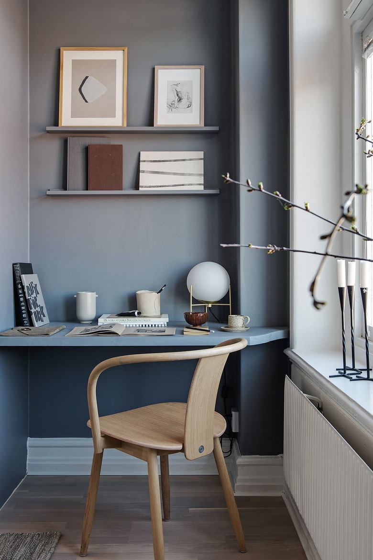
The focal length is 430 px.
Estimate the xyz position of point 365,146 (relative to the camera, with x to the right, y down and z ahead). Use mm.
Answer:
(725, -543, 1764)

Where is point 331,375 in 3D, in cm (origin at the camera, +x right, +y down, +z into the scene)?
(50, 33, 149)

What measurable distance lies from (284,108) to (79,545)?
2.13 metres

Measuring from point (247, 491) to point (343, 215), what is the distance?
1.87 meters

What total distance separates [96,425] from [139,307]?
80 cm

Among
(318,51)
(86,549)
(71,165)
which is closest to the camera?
(86,549)

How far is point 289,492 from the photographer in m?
1.95

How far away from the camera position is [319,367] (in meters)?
1.61

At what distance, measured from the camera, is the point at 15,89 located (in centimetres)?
217

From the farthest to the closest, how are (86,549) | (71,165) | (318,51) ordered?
(71,165), (318,51), (86,549)

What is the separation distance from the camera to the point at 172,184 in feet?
7.71

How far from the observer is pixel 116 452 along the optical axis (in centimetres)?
236

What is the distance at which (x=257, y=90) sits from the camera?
2.13 meters

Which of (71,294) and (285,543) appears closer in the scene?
(285,543)

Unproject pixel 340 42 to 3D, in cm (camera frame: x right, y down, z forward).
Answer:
(69, -106, 194)

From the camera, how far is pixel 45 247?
2.38 metres

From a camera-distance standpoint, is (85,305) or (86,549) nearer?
(86,549)

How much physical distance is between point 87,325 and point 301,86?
1526mm

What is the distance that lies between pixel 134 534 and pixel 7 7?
2.44 meters

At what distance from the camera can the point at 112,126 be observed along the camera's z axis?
2.33 metres

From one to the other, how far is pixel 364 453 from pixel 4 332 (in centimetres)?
154

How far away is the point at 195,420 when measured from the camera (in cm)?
150

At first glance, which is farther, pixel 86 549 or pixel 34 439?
pixel 34 439
